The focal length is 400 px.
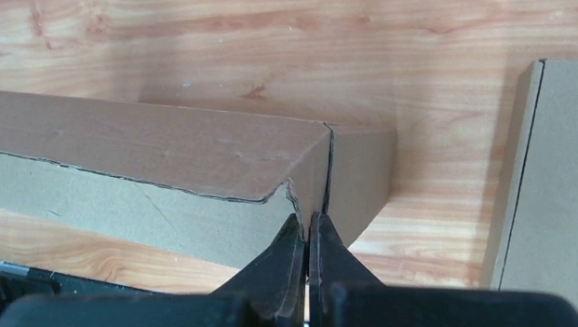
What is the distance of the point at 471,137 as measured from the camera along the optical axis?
0.971 feet

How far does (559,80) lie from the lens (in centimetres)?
22.1

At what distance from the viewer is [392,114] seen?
31.7cm

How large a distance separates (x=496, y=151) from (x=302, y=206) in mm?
217

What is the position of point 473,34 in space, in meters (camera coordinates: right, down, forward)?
(0.137, -0.096, 0.292)

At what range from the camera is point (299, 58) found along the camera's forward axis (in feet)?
1.131

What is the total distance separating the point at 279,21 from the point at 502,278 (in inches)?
10.34

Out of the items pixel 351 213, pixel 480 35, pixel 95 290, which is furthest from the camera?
pixel 95 290

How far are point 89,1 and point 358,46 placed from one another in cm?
29.2

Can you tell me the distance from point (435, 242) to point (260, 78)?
0.204 metres

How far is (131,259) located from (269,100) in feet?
0.752

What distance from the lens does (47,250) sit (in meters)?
0.475

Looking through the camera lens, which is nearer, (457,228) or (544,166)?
(544,166)

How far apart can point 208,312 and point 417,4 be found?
1.056ft

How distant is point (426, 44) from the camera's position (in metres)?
0.305

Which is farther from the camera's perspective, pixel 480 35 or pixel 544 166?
pixel 480 35

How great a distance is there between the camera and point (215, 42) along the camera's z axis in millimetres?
374

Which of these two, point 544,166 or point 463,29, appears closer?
point 544,166

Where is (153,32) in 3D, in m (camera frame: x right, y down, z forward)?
(-0.132, -0.128, 0.400)

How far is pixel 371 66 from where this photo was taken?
1.055 ft

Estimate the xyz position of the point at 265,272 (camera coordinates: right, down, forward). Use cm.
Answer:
(-0.5, 2.5, 9.1)

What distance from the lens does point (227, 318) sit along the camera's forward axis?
34 mm

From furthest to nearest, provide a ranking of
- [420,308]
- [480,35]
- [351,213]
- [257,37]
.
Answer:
[257,37] → [480,35] → [351,213] → [420,308]
